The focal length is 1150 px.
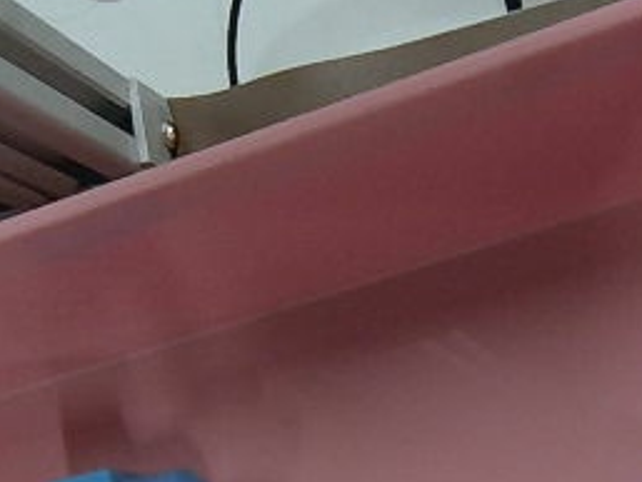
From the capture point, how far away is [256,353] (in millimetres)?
345

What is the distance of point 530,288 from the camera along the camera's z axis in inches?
12.59

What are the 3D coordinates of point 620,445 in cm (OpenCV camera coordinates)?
(8.0, 5.5, 30.1)

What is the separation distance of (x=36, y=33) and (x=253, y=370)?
0.11 meters

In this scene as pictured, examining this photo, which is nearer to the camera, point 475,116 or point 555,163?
point 475,116

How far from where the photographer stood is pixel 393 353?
1.082 feet

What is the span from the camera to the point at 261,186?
0.855 ft

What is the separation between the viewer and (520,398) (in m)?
0.31

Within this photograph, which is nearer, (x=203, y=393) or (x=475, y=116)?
(x=475, y=116)

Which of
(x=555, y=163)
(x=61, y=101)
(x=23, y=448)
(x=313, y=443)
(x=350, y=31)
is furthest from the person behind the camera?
(x=350, y=31)

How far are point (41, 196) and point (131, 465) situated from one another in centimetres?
8.4

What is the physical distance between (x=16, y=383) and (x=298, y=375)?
0.09 meters

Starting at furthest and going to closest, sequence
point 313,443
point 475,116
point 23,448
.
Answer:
point 23,448, point 313,443, point 475,116

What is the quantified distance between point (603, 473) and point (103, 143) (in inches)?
6.39

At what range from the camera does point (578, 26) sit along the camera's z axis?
22.5 centimetres

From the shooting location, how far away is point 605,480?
300mm

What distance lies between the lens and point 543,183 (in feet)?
0.95

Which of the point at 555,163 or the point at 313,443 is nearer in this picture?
the point at 555,163

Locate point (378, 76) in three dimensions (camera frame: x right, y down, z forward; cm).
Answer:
(1.7, -4.9, 35.0)

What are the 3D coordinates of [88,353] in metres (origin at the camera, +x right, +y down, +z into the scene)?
(-0.069, 0.034, 0.351)

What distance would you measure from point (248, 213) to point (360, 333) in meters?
0.07

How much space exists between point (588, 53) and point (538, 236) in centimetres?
9.8

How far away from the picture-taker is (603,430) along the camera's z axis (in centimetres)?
30.4
